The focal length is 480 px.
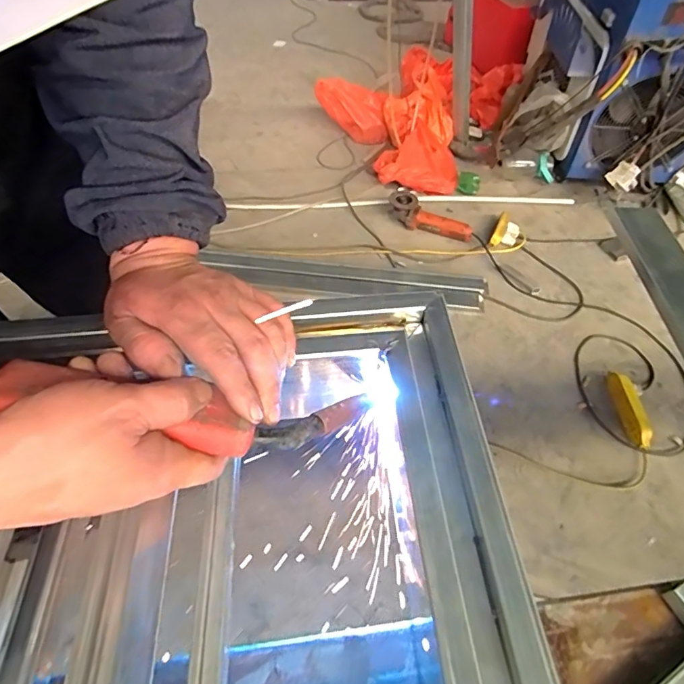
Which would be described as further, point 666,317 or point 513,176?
point 513,176

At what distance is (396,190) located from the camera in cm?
164.3

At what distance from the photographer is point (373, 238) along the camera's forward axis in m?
1.524

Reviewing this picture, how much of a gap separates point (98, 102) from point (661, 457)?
1.270m

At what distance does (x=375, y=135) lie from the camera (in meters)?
1.820

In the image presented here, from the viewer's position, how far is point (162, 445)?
0.289m

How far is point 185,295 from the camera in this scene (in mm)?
327

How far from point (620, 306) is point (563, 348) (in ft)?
0.844

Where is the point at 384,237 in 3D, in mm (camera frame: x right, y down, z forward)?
(142, -351, 1525)

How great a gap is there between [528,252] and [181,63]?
138.7 centimetres

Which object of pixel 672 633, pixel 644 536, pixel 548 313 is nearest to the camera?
pixel 672 633

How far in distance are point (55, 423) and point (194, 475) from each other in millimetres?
87

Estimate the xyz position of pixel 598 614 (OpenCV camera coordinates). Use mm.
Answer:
(187, 195, 360)

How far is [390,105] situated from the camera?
1771 mm

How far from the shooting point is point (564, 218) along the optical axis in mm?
1585

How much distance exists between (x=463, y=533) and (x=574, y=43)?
1583 millimetres

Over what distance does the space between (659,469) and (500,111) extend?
58.00 inches

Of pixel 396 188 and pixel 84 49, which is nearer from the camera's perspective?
pixel 84 49

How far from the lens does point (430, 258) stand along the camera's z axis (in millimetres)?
1476

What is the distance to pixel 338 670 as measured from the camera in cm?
34.7

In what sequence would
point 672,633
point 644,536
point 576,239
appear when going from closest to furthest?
point 672,633
point 644,536
point 576,239

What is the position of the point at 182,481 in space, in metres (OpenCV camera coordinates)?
(-0.092, 0.079, 0.297)

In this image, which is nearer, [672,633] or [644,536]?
[672,633]
